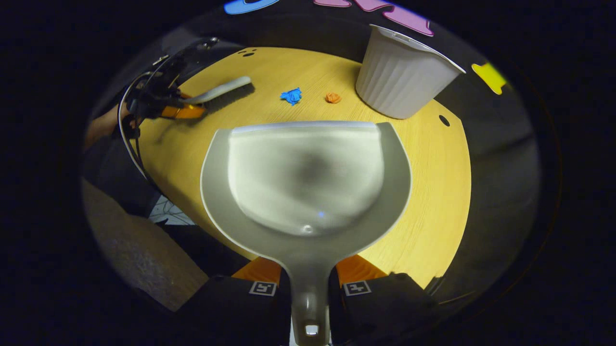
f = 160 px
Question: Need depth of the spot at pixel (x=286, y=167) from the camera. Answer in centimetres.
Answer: From the lens, the spot at pixel (x=286, y=167) is about 17.5 cm away.

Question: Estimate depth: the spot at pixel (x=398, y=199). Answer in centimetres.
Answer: The distance between the lens and the spot at pixel (x=398, y=199) is 13.0 cm.

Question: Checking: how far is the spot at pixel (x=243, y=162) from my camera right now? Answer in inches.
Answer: The depth of the spot at pixel (x=243, y=162) is 6.9 in.

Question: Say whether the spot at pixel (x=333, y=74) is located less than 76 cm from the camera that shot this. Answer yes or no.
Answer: yes

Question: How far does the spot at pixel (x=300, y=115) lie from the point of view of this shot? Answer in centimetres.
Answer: Along the camera's viewing axis, the spot at pixel (x=300, y=115) is 30.5 cm out.

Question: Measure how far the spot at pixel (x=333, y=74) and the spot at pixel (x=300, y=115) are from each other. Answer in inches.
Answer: Going straight from the spot at pixel (x=333, y=74) to the spot at pixel (x=300, y=115) covers 9.2 in.

